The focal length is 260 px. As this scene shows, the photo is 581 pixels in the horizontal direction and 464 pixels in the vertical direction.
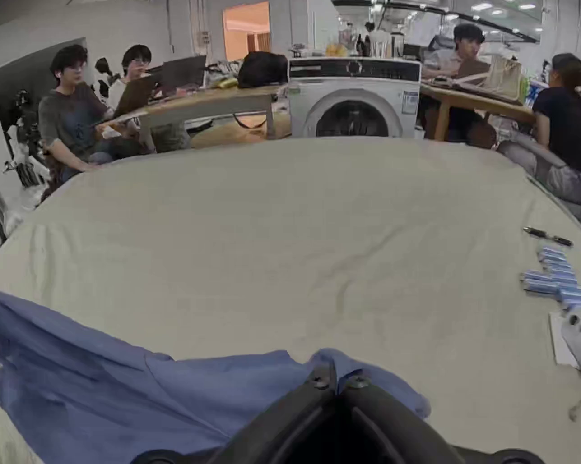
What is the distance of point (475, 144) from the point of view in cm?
121.8

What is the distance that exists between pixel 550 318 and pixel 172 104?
136.7 centimetres

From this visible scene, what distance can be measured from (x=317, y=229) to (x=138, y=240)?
14.13 inches

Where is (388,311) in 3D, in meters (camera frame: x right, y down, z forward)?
(0.116, 0.095, 0.280)

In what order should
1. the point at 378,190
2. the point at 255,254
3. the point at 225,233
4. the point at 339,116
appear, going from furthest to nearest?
the point at 339,116 → the point at 378,190 → the point at 225,233 → the point at 255,254

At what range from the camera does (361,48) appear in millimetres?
1004

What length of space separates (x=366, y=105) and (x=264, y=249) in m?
0.966

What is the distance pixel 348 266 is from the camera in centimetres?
34.6

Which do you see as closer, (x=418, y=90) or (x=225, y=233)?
(x=225, y=233)

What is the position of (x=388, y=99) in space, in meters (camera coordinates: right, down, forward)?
(0.406, -0.600, 0.990)

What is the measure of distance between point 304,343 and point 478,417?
205mm

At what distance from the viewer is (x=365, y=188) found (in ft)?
1.702

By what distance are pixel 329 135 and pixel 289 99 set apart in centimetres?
26.0

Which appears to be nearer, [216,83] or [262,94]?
[262,94]

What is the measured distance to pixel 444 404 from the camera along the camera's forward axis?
18.0 cm

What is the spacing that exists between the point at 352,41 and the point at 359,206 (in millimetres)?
1100

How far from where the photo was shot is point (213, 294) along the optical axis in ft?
1.110

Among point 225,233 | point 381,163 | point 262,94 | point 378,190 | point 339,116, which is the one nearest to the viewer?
point 225,233

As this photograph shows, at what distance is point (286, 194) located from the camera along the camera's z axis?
53.6 cm

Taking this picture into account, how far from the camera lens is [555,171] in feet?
1.869

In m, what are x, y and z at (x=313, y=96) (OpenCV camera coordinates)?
(0.086, -0.615, 1.068)

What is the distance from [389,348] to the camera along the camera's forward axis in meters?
0.243

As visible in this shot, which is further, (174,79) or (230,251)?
(174,79)
